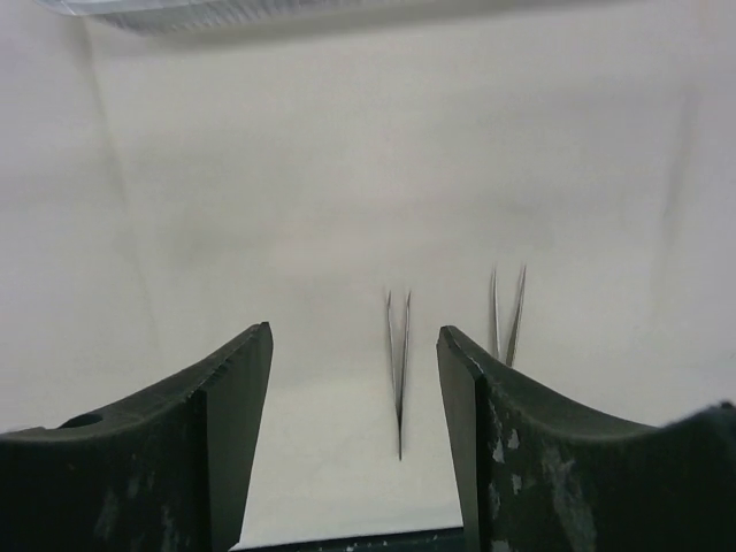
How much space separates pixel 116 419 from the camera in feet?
0.246

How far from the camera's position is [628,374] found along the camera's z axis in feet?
0.942

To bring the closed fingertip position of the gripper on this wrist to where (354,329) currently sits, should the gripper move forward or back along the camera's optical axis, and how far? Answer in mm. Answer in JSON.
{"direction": "forward", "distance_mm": 117}

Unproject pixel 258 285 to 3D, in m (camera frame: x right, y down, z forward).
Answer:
(-0.064, 0.004, 0.254)

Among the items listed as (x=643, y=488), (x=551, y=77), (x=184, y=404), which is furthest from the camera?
(x=551, y=77)

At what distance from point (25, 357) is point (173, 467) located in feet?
0.814

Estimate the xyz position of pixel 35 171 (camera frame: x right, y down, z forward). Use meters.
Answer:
(-0.172, -0.055, 0.227)

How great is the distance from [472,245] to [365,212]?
63 mm

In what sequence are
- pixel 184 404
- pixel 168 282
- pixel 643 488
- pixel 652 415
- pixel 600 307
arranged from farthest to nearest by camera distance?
pixel 652 415 > pixel 600 307 > pixel 168 282 > pixel 184 404 > pixel 643 488

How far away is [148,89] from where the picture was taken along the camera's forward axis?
21.8 centimetres

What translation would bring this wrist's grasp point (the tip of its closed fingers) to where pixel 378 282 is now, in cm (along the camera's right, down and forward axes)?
(1.0, -1.8, 10.8)

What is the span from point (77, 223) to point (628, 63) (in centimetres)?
29.9

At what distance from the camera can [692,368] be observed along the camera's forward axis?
0.289 meters

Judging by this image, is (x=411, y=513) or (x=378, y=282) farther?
(x=411, y=513)

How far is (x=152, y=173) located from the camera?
23.1 centimetres

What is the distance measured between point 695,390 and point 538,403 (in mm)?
284

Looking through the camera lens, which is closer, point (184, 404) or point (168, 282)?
point (184, 404)

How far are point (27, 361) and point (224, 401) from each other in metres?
0.231

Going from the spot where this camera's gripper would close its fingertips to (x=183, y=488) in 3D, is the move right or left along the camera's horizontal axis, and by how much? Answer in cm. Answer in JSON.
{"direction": "left", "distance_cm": 2.8}

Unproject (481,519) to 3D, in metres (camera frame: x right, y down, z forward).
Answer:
(0.022, 0.049, 0.091)

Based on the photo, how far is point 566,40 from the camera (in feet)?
0.729

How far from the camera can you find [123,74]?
0.708ft

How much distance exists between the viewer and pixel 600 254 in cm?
25.9

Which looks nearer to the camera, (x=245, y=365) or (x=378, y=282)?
(x=245, y=365)

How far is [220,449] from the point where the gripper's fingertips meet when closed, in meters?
0.060

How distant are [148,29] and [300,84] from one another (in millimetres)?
74

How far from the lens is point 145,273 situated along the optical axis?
0.247 metres
